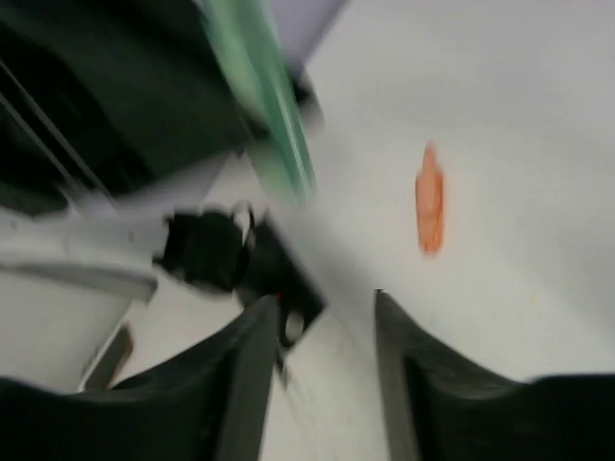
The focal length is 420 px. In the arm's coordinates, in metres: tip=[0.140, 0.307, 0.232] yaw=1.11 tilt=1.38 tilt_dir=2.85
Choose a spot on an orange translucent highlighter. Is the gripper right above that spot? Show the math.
Orange translucent highlighter: pixel (430, 176)
Going straight down, the gripper lands at: (537, 373)
Offset right in the image: about -0.059 m
Offset up in the image: about 0.193 m
Image right, in the arm's axes = (cos(yaw), sin(yaw)) = (cos(1.11), sin(1.11)) = (0.445, 0.896)
Image up, in the arm's axes = (-sin(yaw), cos(yaw)) = (-0.896, 0.445)
Move = offset right * image right + offset up * image up = -0.059 * (0.445, 0.896) + 0.193 * (-0.896, 0.445) = (-0.199, 0.033) m
Goal = tip + move = (0.140, 0.307) + (-0.199, 0.033) = (-0.059, 0.340) m
Distance to move = sqrt((-0.199)^2 + 0.033^2) = 0.202 m
Lined up (within 0.02 m)? 0.202 >= 0.02, so no
